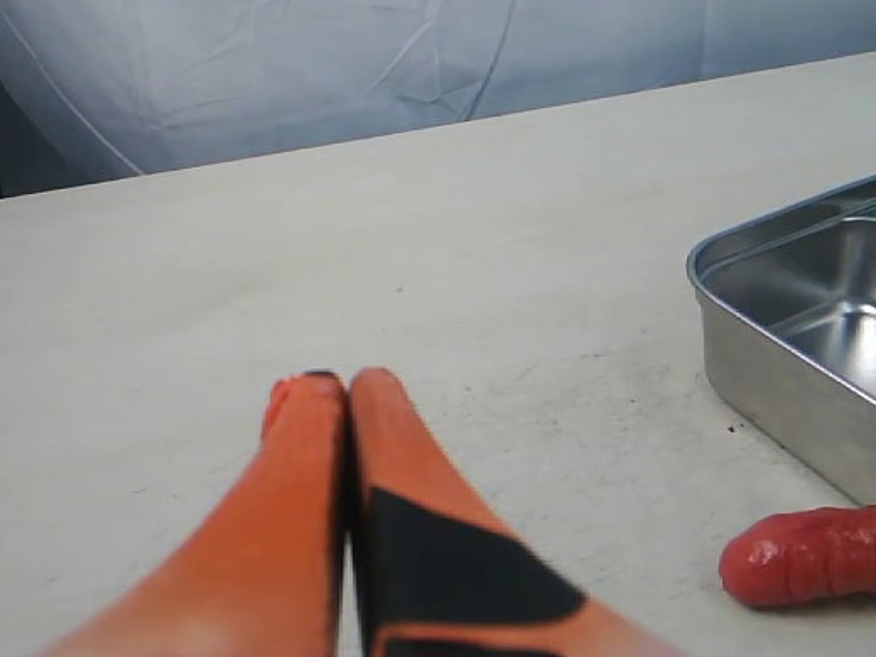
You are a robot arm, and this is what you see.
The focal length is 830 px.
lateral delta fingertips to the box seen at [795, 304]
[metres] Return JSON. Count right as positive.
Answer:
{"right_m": 0.223}
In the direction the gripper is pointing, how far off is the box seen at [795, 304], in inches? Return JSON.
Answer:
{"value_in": 10.6}
